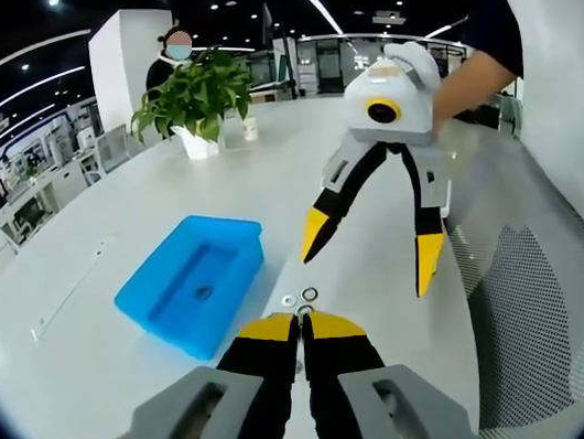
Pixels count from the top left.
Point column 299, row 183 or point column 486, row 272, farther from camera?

Looks like point column 299, row 183.

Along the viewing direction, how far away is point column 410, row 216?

Around 13.0 inches.

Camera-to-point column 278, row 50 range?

Somewhere near 63.7 inches.

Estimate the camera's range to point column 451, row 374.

Roughly 5.4 inches.

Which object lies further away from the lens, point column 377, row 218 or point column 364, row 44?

That's point column 364, row 44.

